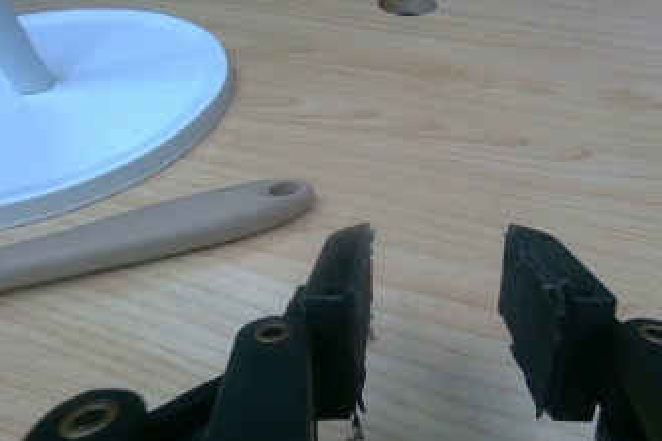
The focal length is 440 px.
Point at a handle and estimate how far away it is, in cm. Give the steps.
Location: (217, 217)
Opposite edges: (131, 213), (143, 260)
Size in pixels = √((143 - 131)² + (260 - 213)²) = 49 px
Actual size ≈ 1.9 cm
Depth = focal length · actual size / size in pixels = 440 · 1.9 / 49 = 17.1 cm
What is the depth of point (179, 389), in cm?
14.5
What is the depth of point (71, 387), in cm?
14.5
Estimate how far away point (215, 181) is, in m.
0.213
